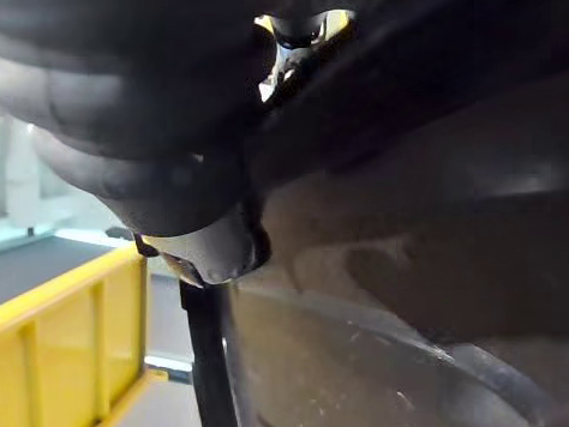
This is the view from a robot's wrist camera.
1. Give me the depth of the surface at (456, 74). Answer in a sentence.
The surface at (456, 74) lies at roughly 6.2 centimeters from the camera.
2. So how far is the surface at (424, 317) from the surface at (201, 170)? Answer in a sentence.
Measured in 3D, the distance from the surface at (424, 317) to the surface at (201, 170) is 5.9 centimeters.
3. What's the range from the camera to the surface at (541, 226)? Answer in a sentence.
The distance from the camera to the surface at (541, 226) is 6.4 centimeters.
